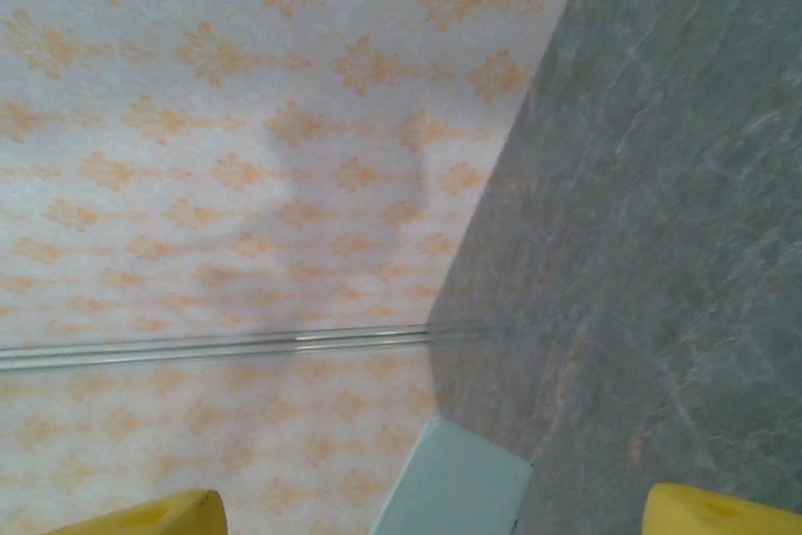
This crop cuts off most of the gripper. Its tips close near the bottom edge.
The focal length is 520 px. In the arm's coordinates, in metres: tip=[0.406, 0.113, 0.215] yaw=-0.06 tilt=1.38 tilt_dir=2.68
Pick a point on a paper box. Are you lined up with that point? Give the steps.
Paper box: at (444, 530)
Spot straight below the gripper: right of the image
Gap right in the image: about -0.069 m
Gap up in the image: about -0.039 m
Image right, in the arm's axes = (cos(yaw), sin(yaw)) = (cos(-0.06), sin(-0.06)) = (0.998, -0.060)
Image up, in the arm's axes = (-sin(yaw), cos(yaw)) = (0.060, 0.998)
Move = gap right * image right + gap up * image up = -0.069 * (0.998, -0.060) + (-0.039) * (0.060, 0.998) = (-0.071, -0.035) m
Goal = tip + move = (0.406, 0.113) + (-0.071, -0.035) = (0.335, 0.078) m
Distance to move = sqrt((-0.071)^2 + (-0.035)^2) = 0.079 m
Lined up (within 0.02 m)? 0.079 >= 0.02, so no
